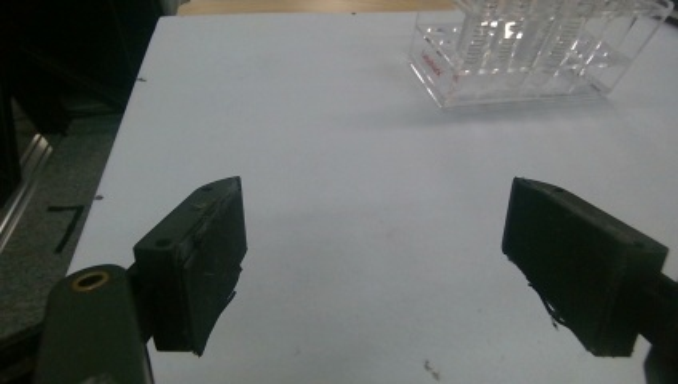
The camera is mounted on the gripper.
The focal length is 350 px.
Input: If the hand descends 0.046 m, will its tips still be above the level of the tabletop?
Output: yes
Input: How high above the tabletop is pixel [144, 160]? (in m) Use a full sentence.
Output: Pixel [144, 160] is 0.000 m above the tabletop.
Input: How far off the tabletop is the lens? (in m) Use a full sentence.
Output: The lens's height over the tabletop is 0.149 m.
